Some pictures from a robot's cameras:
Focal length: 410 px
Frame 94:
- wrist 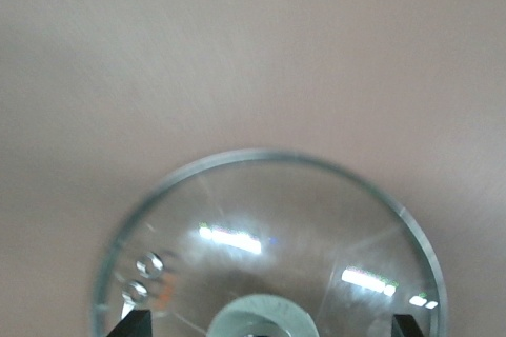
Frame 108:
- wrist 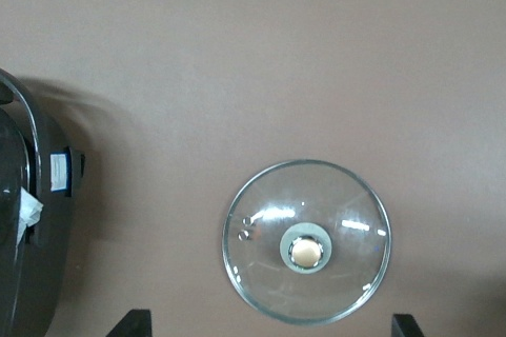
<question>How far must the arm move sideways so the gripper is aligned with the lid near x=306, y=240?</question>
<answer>right: 2.1 centimeters</answer>
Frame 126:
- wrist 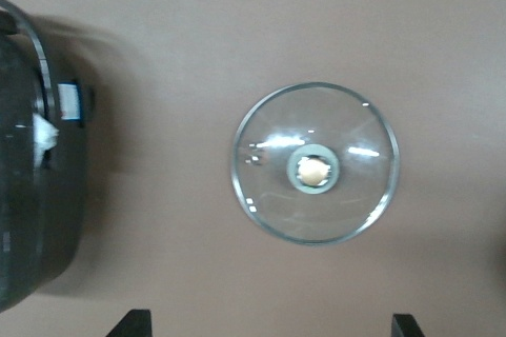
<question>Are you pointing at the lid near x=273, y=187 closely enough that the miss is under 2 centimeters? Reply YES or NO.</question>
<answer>NO</answer>
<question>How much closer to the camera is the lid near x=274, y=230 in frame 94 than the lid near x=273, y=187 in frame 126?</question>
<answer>32.8 centimeters</answer>
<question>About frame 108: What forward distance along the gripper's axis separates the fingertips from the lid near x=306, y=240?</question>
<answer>36.0 centimeters</answer>
